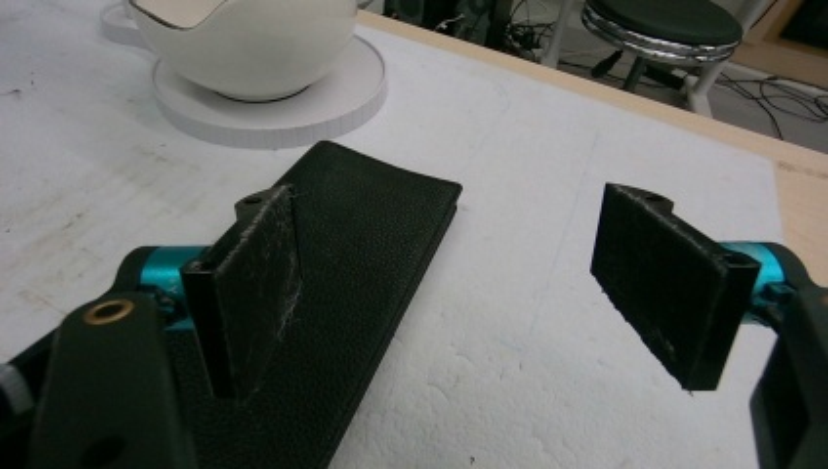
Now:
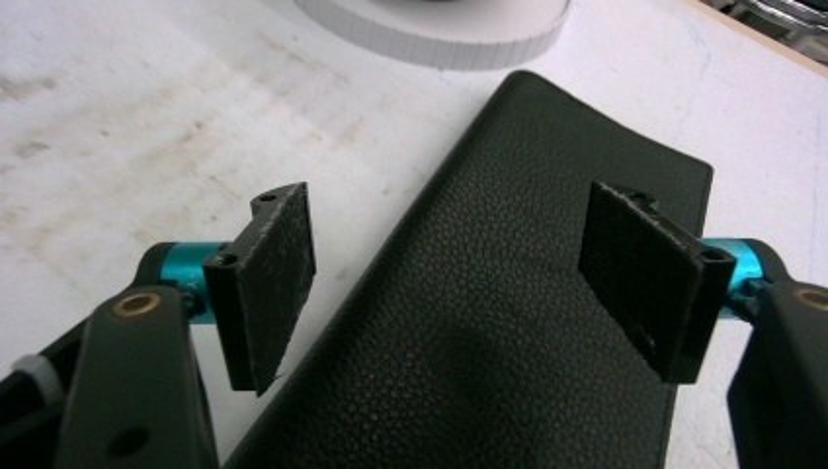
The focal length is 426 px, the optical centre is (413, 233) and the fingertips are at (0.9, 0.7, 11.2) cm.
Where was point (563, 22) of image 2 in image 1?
[380, 99]
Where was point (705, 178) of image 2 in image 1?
[453, 195]
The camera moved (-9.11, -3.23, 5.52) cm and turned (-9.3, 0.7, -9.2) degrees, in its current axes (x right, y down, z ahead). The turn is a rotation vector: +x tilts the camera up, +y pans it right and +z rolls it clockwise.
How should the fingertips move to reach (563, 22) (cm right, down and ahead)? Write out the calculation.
Match in image 1: (380, 99)
Lens distortion: small
Corrected for the turn = (380, 99) rotated by (9.3, -0.7, 9.2) degrees = (402, 14)
Disparity in x = 402 - 563 = -161 px
Pixels from centre = 402 - 413 = -11 px
Depth = (focal length · move right - pixels from centre · move ahead) / disparity = (426 · (-9.11) - (-11) · 5.52) / (-161) = (-3880.86 - (-60.72)) / (-161) = -3820.14 / (-161) = 23.7 cm
Right of the camera ≈ 8.4 cm
Down from the camera ≈ -11.9 cm
Offset = (right, down, depth) - fingertips = (8.4, -11.9, 23.7) - (0.9, 0.7, 11.2) = (7.5, -12.6, 12.5) cm
Between the fingers? no
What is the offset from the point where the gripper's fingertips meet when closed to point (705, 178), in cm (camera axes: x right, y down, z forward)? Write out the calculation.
Match in image 1: (453, 195)
Lens distortion: small
Corrected for the turn = (453, 195) rotated by (9.3, -0.7, 9.2) degrees = (460, 131)
Disparity in x = 460 - 705 = -245 px
Pixels from centre = 460 - 413 = 47 px
Depth = (focal length · move right - pixels from centre · move ahead) / disparity = (426 · (-9.11) - 47 · 5.52) / (-245) = (-3880.86 - 259.44) / (-245) = -4140.3 / (-245) = 16.9 cm
Right of the camera = (x - centre x) · depth / focal length = (705 - 413) · 16.9 / 426 = 11.6 cm
Down from the camera = (y - centre y) · depth / focal length = (178 - 233) · 16.9 / 426 = -2.2 cm
Offset = (right, down, depth) - fingertips = (11.6, -2.2, 16.9) - (0.9, 0.7, 11.2) = (10.7, -2.9, 5.7) cm
Between the fingers? no
